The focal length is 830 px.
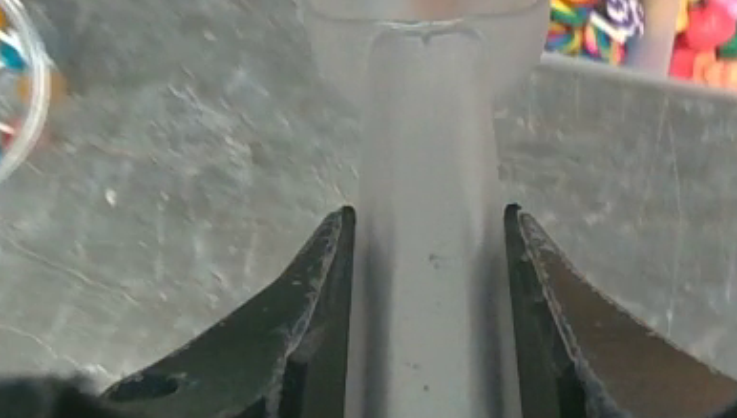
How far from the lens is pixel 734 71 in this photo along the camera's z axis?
1.115 feet

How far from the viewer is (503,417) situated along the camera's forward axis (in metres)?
0.117

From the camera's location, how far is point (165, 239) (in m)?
0.343

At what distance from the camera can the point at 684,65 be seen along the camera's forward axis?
0.352 meters

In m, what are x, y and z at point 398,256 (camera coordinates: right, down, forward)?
(0.005, 0.007, 0.131)

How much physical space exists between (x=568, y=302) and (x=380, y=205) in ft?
0.148

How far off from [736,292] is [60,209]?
12.38 inches

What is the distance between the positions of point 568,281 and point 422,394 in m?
0.028

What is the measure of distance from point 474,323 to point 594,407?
0.059m

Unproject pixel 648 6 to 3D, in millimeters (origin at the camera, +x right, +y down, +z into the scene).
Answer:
(117, -84, 328)

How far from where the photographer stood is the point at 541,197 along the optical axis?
37.4 centimetres

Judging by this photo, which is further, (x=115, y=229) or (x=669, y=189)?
(x=669, y=189)

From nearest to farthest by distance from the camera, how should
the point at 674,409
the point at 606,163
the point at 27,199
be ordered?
the point at 674,409 → the point at 27,199 → the point at 606,163

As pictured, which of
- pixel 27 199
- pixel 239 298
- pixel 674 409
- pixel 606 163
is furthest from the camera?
pixel 606 163

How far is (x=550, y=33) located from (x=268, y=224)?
141mm

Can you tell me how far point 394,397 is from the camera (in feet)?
0.395

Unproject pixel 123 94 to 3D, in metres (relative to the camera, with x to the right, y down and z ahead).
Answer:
(-0.095, -0.045, 0.331)

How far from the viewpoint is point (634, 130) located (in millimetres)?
378

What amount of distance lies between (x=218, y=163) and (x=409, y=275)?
0.225m

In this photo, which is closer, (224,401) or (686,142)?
(224,401)

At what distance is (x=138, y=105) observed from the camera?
1.092 ft

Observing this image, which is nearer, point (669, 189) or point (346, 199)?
point (346, 199)

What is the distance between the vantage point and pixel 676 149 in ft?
1.261
